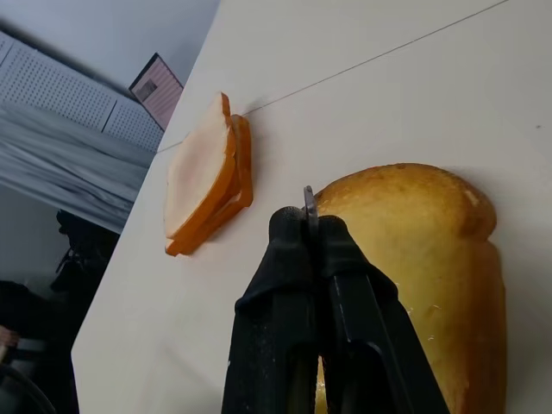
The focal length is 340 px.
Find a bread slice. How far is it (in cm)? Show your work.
Location: (420, 223)
Opposite edges: (378, 167), (506, 362)
Span in pixels = √((506 - 378)² + (362 - 167)²) = 233 px
Actual span ≈ 8.7 cm
Distance from the camera = focal length · actual span / span in pixels = 340 · 8.7 / 233 = 12.7 cm
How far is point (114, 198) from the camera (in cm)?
136.3
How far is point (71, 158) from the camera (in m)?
1.29
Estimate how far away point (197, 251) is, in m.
0.32
